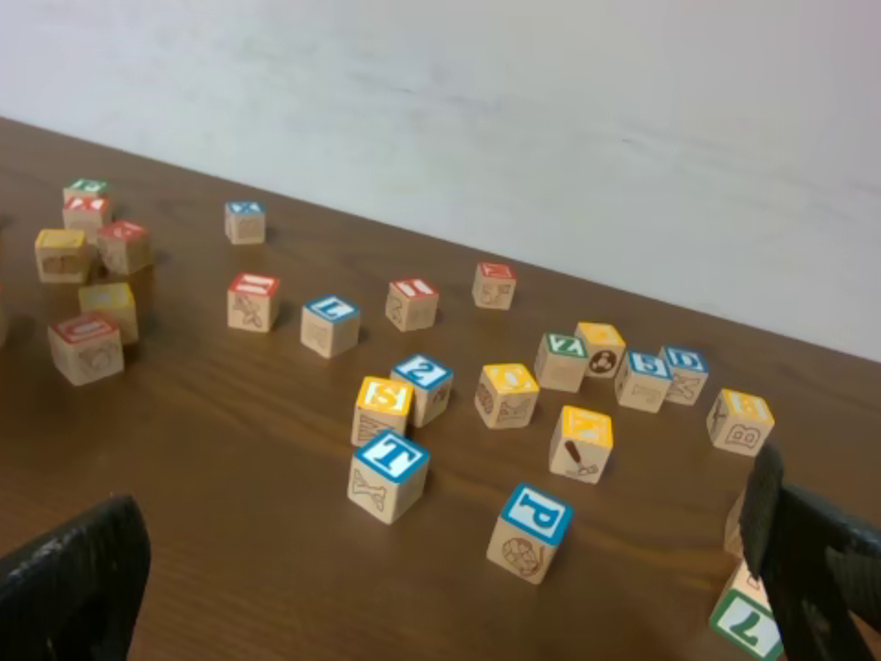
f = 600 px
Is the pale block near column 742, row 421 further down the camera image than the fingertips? No.
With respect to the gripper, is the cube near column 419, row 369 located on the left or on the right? Left.
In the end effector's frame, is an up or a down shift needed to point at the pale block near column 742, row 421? Down.
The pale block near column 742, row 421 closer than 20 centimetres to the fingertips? No.
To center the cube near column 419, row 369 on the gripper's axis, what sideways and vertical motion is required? Left 1.5 centimetres, down 10.8 centimetres.
